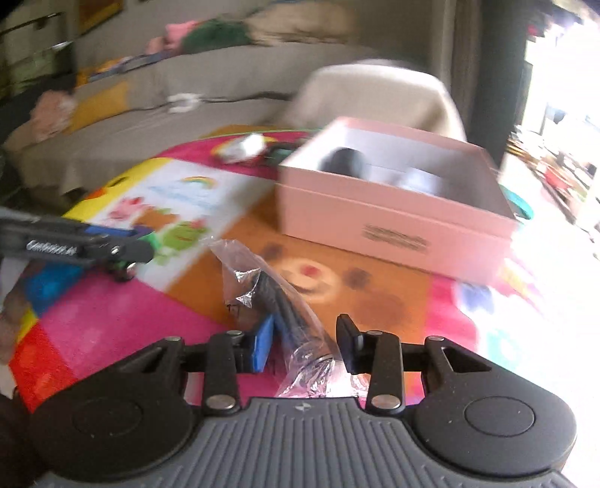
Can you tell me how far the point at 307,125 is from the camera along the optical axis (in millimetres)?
518

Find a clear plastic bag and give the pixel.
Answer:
[263,285]

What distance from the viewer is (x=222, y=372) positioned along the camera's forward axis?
6.7 centimetres

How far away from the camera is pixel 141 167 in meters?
0.39

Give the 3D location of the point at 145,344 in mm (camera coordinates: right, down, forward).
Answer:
(-112, 64, 168)

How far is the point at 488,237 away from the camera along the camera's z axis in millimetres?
181

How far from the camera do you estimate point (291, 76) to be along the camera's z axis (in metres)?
0.98

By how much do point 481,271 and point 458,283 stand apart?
0.02m

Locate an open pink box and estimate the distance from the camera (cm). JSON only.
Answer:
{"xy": [375, 224], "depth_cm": 22.0}

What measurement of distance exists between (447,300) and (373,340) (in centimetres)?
14.1

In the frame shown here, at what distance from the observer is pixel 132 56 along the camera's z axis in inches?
47.66

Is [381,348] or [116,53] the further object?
[116,53]

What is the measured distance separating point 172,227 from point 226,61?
1140 mm

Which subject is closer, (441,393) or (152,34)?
(441,393)

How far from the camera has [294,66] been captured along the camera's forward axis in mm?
960

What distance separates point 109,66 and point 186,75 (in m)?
0.85

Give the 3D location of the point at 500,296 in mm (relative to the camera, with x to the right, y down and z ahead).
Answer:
(175, 39, 200)

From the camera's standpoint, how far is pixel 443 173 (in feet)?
1.12

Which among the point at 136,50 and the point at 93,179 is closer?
the point at 93,179
